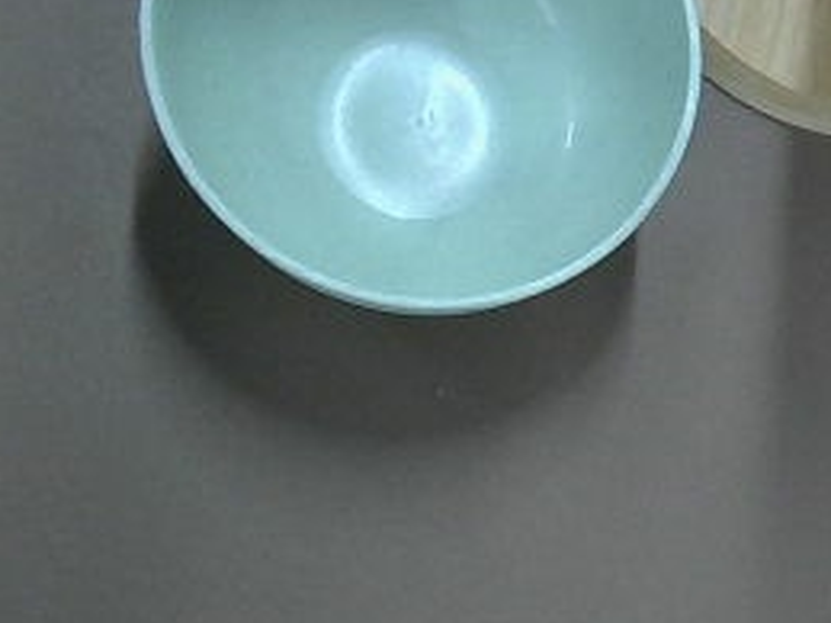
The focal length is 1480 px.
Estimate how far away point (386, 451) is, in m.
0.399
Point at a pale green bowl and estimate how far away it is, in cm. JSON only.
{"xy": [418, 33], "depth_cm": 40.4}
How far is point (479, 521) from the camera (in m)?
0.401
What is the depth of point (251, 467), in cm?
39.2
